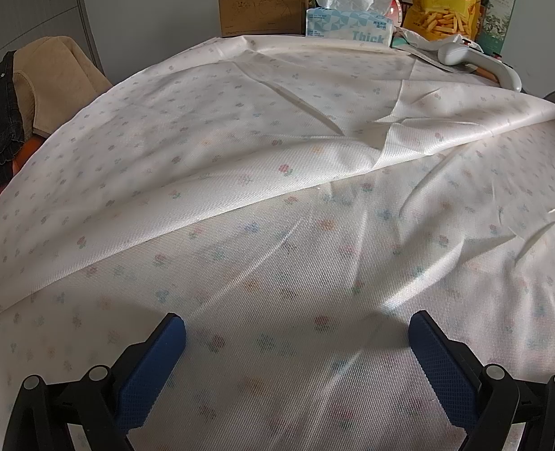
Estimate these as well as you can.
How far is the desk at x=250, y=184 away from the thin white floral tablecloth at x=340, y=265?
~64 mm
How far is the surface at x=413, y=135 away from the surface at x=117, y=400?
~220 mm
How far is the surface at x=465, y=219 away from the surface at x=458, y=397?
~117 mm
